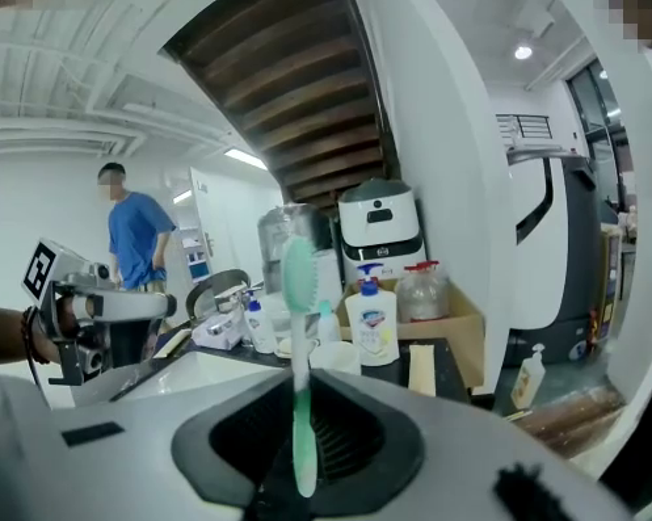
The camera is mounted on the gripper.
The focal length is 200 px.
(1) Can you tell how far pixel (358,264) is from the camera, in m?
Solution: ~1.32 m.
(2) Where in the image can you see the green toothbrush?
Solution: (299,295)
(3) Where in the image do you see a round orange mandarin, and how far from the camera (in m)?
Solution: I can't spot any round orange mandarin.
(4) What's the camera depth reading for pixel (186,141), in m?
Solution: ~1.98 m.
